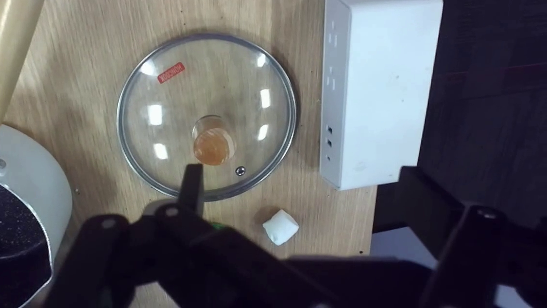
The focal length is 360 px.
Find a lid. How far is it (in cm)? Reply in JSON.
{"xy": [207, 106], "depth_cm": 34.1}
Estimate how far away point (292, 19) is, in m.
0.33
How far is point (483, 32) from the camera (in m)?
1.22
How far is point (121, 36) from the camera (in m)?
0.31
